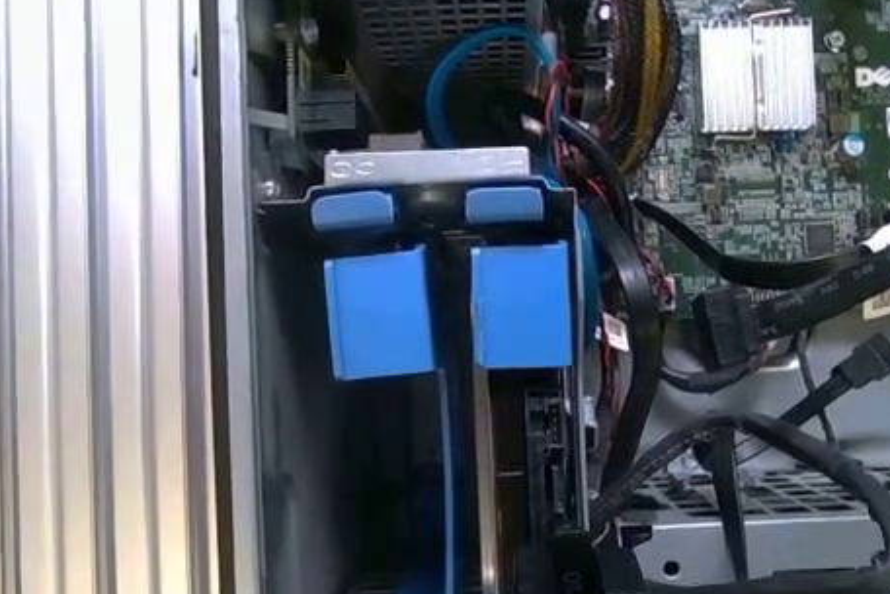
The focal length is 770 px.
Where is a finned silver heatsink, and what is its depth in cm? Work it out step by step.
Pixel: (756, 65)
Opposite edges: (699, 79), (814, 74)
Apparent span = √((814 − 699)² + (79 − 74)²) = 115 px
Physical span ≈ 4.4 cm
Depth = focal length × physical span ÷ apparent span = 770 × 4.4 ÷ 115 = 29.5 cm
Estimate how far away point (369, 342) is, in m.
0.164
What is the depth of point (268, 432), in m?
0.174
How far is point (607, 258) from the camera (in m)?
0.204
